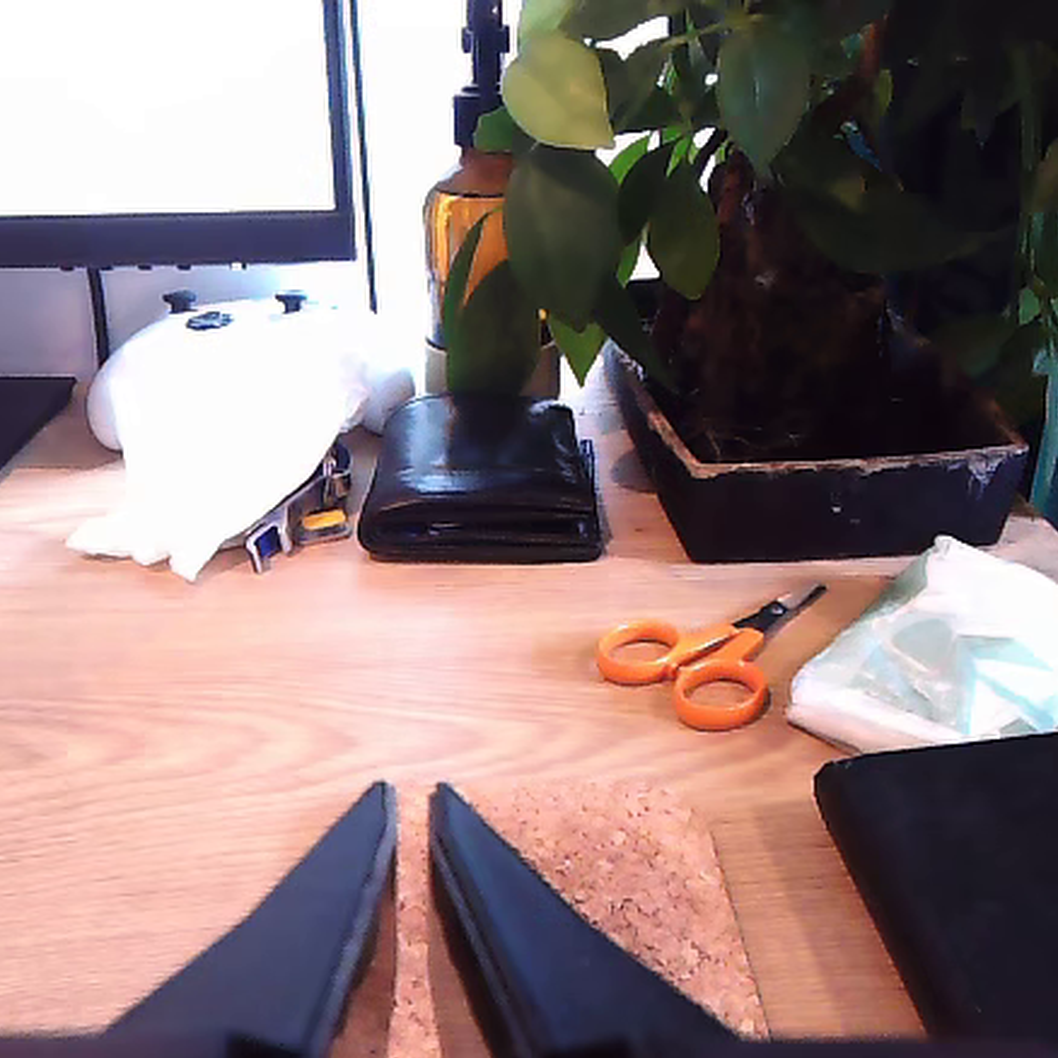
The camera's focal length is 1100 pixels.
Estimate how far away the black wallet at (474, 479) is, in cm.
44.2
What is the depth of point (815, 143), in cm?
35.8
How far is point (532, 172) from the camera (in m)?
0.376
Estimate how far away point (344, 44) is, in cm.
37.1
